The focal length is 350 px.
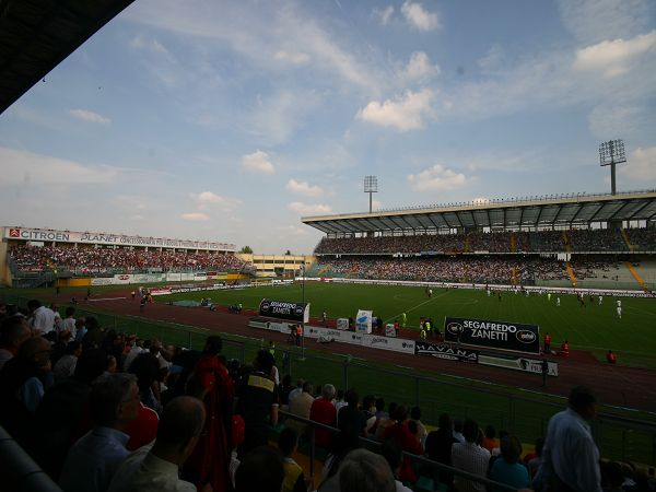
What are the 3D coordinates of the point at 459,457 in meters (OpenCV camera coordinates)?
(2.00, 3.21, 5.35)

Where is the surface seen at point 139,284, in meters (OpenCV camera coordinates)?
(-30.01, 6.18, 56.09)

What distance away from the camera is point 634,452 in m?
9.15

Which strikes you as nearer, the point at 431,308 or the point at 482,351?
the point at 482,351

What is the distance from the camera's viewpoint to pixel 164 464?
2020mm

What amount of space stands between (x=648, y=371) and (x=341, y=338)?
15.7m

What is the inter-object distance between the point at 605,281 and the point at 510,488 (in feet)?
204

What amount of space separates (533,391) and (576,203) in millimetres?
53355

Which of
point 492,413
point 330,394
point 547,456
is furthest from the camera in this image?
point 492,413

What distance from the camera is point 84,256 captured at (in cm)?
5906

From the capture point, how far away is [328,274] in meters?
78.8

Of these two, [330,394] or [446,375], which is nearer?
[330,394]

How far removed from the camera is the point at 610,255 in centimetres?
5972

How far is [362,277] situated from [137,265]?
43.1 meters

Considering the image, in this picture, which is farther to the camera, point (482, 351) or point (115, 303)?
point (115, 303)

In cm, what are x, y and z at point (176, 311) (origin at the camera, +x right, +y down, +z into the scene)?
(-1414, 607, 3291)

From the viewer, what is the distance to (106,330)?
41.4 feet

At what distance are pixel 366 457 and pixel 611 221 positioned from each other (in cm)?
7736

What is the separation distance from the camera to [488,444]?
684 cm

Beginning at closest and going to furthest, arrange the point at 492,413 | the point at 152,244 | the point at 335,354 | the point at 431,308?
1. the point at 492,413
2. the point at 335,354
3. the point at 431,308
4. the point at 152,244

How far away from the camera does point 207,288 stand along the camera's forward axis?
173 ft

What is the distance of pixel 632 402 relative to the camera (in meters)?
13.6

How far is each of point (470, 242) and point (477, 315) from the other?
43.8 metres
